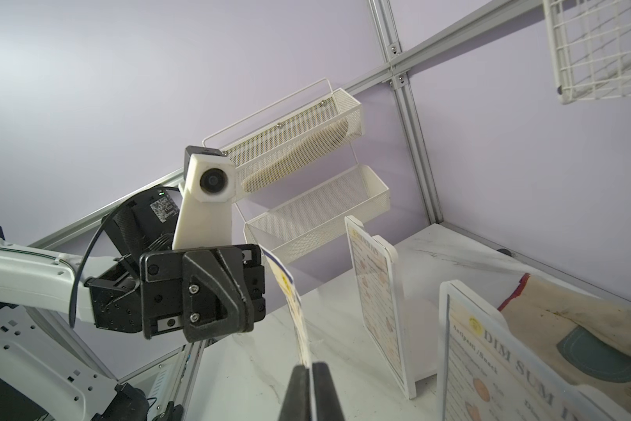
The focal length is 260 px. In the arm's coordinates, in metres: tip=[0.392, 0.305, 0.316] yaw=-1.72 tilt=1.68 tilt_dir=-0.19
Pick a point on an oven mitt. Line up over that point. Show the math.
Oven mitt: pixel (586, 332)
Going straight down, the gripper lands: below the picture
Gap right in the picture ≈ 0.275 m
Gap up in the picture ≈ 0.205 m
Picture right, in the arm's axes = (cos(yaw), sin(yaw)) = (cos(-1.72), sin(-1.72)) = (-0.149, -0.989)
Picture up, in the arm's axes = (-sin(yaw), cos(yaw)) = (0.989, -0.149)
Move = gap right · picture right + gap up · picture up = 0.275 · (-0.149, -0.989) + 0.205 · (0.989, -0.149) = (0.162, -0.303) m
New position = tip + move = (0.392, 0.305) + (0.162, -0.303) = (0.554, 0.002) m
Length of the move = √(0.162² + (-0.303)²) = 0.344 m
Already lined up (within 0.02 m)? 0.344 ≥ 0.02, so no
